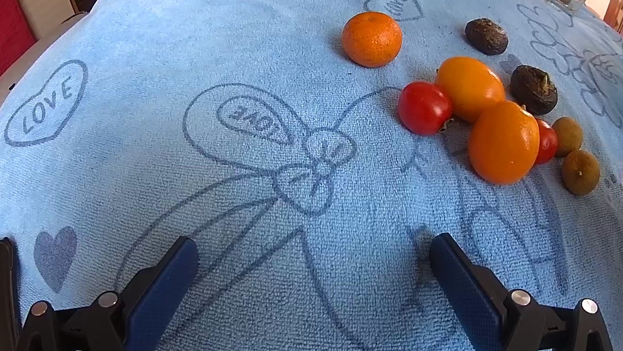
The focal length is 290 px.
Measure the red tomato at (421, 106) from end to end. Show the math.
Physical size ≈ 2.8 cm
Edge pixels: (403, 88), (442, 127)
Apparent size = √((442 - 403)² + (127 - 88)²) = 55 px
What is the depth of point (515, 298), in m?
0.060
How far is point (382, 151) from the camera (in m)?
0.139
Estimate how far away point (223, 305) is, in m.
0.094
